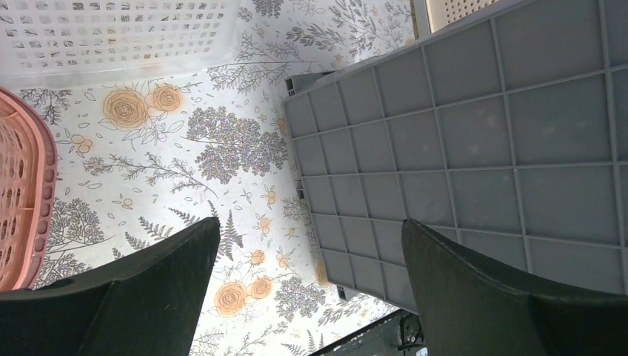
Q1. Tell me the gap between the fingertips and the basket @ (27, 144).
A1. approx. 26.9 cm

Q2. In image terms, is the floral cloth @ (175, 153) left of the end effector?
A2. yes

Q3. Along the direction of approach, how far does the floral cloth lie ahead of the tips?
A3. approx. 16.2 cm

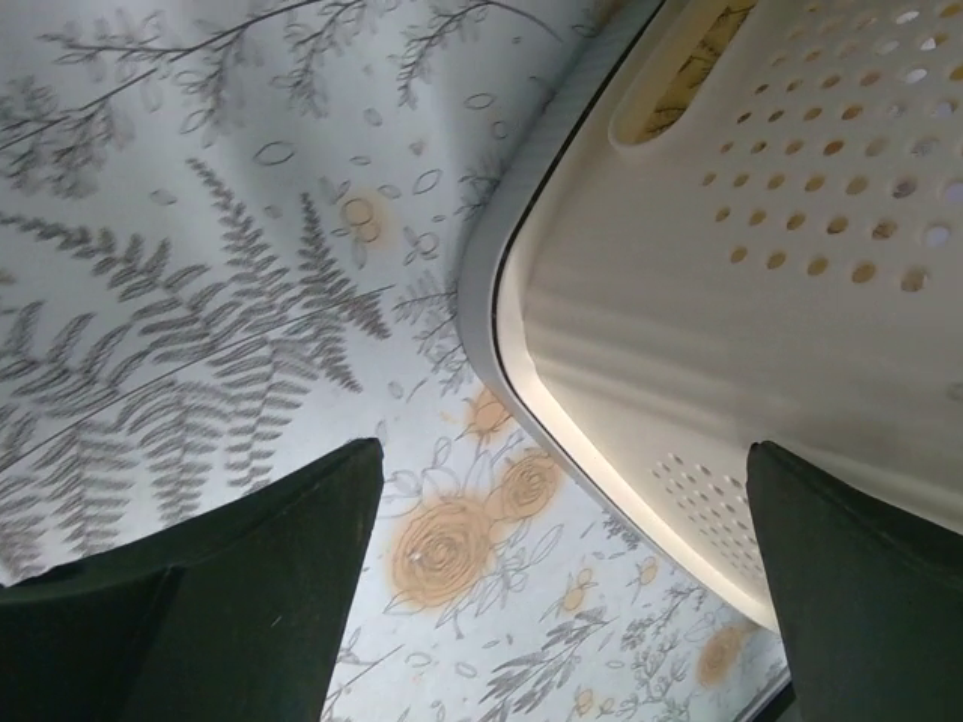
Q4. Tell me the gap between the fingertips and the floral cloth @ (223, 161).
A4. approx. 11.5 cm

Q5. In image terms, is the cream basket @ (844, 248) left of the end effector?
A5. no

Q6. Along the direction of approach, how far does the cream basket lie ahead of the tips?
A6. approx. 1.8 cm

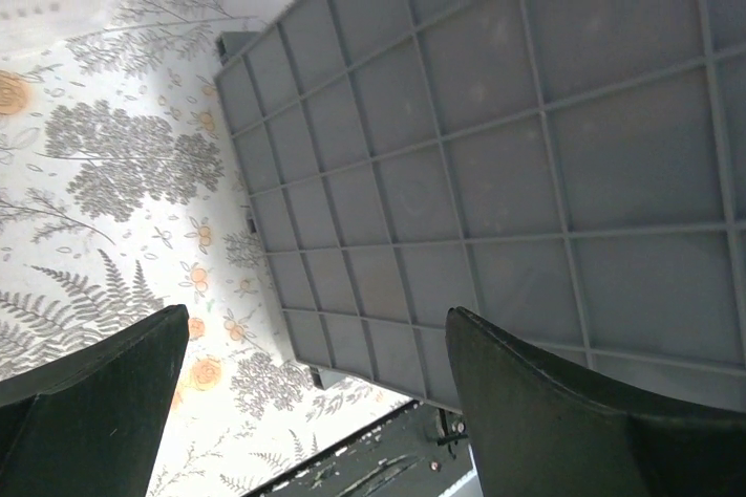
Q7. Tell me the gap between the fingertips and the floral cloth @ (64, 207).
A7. approx. 25.5 cm

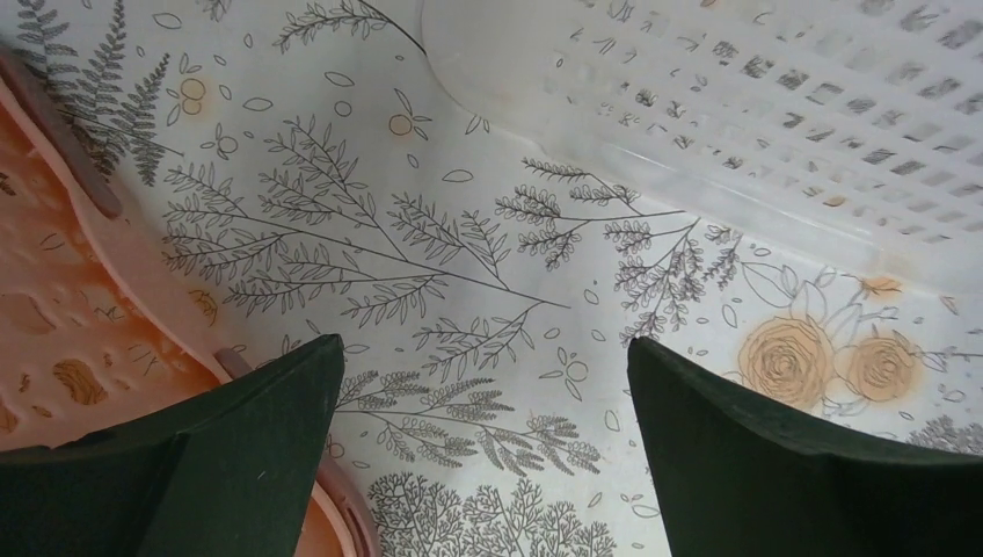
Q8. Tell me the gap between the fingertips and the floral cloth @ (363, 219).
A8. approx. 7.5 cm

